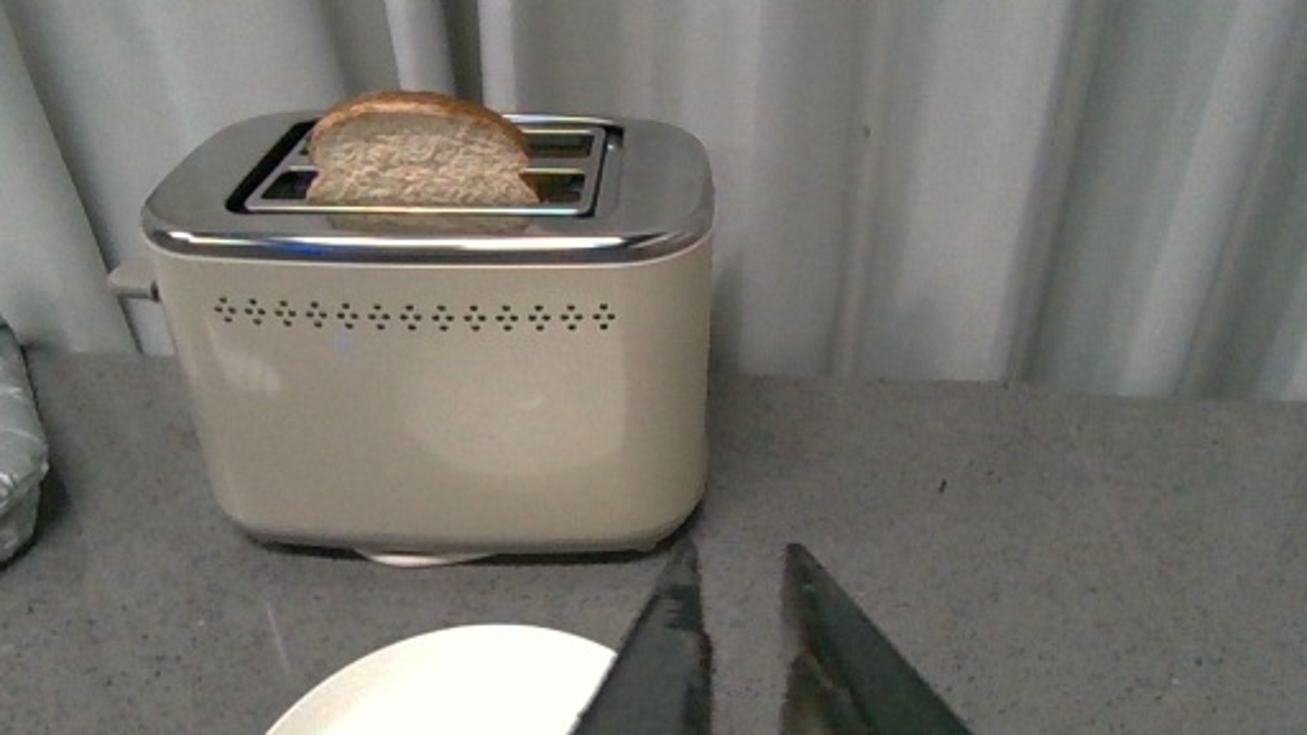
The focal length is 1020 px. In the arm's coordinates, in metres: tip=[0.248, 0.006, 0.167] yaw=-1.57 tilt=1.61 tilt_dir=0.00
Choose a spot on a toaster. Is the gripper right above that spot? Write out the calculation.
Toaster: pixel (432, 358)
Going straight down, the gripper lands: below the image
Error right in the image ~ -0.098 m
Error up in the image ~ 0.306 m
Image right, in the arm's axes = (cos(yaw), sin(yaw)) = (cos(-1.57), sin(-1.57)) = (0.001, -1.000)
Image up, in the arm's axes = (-sin(yaw), cos(yaw)) = (1.000, 0.001)
Move = error right * image right + error up * image up = -0.098 * (0.001, -1.000) + 0.306 * (1.000, 0.001) = (0.306, 0.098) m
Target = tip + move = (0.248, 0.006) + (0.306, 0.098) = (0.554, 0.104) m
Length of the move = sqrt(0.306**2 + 0.098**2) = 0.321 m
Lined up (within 0.02 m)? 0.321 >= 0.02, so no
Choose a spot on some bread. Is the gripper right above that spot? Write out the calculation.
Bread: pixel (419, 151)
Going straight down, the gripper lands: below the image
Error right in the image ~ -0.099 m
Error up in the image ~ 0.338 m
Image right, in the arm's axes = (cos(yaw), sin(yaw)) = (cos(-1.57), sin(-1.57)) = (0.001, -1.000)
Image up, in the arm's axes = (-sin(yaw), cos(yaw)) = (1.000, 0.001)
Move = error right * image right + error up * image up = -0.099 * (0.001, -1.000) + 0.338 * (1.000, 0.001) = (0.338, 0.099) m
Target = tip + move = (0.248, 0.006) + (0.338, 0.099) = (0.586, 0.105) m
Length of the move = sqrt(0.338**2 + 0.099**2) = 0.352 m
Lined up (within 0.02 m)? 0.352 >= 0.02, so no
